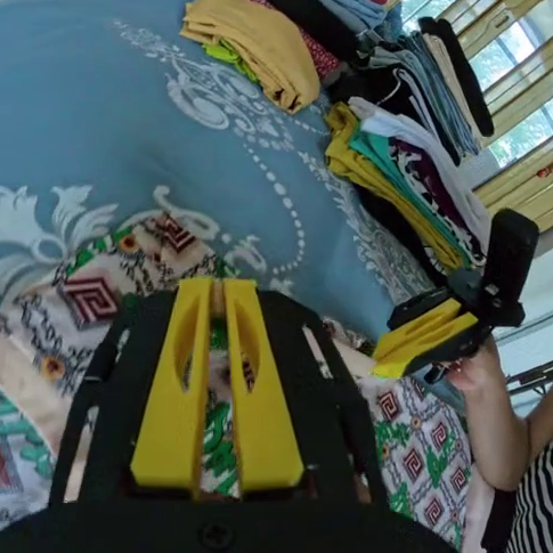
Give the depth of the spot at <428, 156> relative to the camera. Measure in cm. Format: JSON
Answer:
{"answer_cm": 49.8}
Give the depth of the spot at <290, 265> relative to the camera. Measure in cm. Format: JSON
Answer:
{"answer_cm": 32.9}
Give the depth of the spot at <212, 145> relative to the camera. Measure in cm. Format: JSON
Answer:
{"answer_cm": 33.7}
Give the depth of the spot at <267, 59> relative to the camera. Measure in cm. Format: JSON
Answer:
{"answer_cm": 46.0}
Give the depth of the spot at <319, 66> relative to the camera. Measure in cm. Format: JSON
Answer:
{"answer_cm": 70.5}
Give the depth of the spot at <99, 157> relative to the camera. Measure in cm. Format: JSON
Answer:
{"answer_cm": 22.7}
